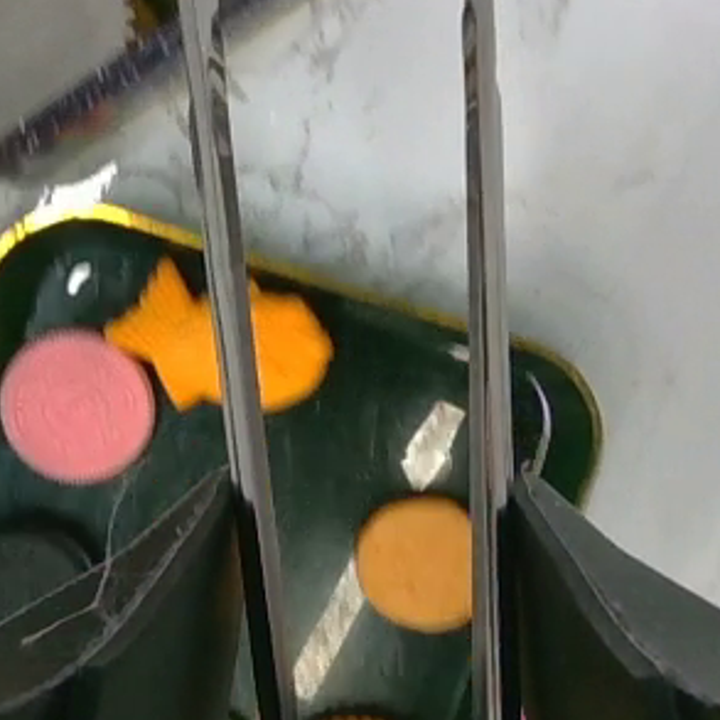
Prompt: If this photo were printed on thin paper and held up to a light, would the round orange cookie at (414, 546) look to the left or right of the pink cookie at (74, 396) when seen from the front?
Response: right

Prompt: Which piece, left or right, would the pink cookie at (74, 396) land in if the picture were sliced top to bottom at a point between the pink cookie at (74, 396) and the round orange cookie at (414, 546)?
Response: left

